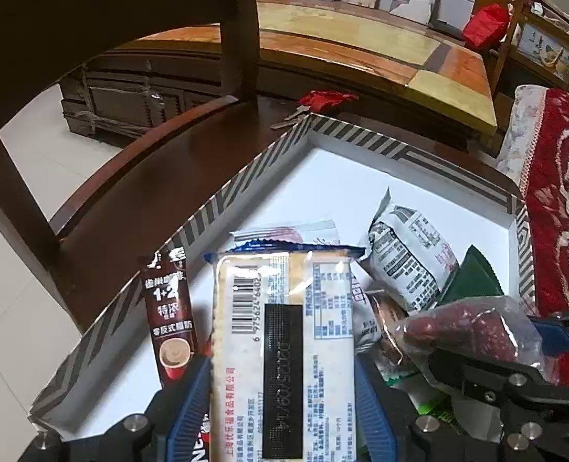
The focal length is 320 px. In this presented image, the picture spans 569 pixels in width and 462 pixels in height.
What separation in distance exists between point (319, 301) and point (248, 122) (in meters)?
0.29

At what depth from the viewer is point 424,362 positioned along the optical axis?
0.13m

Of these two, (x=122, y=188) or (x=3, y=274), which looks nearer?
(x=122, y=188)

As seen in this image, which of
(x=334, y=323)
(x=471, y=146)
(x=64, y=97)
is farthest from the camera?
(x=64, y=97)

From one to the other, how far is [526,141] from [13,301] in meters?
1.21

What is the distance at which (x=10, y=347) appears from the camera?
0.55 meters

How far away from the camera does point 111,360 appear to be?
153mm

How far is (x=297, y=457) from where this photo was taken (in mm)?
92

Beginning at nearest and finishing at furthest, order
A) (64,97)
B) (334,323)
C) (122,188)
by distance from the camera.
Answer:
(334,323) < (122,188) < (64,97)

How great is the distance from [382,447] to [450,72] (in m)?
0.76

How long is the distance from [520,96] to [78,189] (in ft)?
2.83

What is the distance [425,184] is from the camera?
282 millimetres

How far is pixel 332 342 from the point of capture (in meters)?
0.11

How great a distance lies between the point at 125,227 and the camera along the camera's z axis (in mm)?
242

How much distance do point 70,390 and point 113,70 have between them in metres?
1.01

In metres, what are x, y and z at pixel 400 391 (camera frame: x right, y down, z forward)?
(0.036, 0.048, 0.085)

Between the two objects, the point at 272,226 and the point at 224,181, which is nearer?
the point at 272,226

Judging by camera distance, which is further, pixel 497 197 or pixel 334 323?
pixel 497 197

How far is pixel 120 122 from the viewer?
95.9 cm

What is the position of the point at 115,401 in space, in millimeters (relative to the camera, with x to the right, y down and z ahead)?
(-95, 92, 143)

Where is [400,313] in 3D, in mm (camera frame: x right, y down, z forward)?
(63, 43, 161)

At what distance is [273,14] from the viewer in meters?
0.86

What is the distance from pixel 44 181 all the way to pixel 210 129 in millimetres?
1013
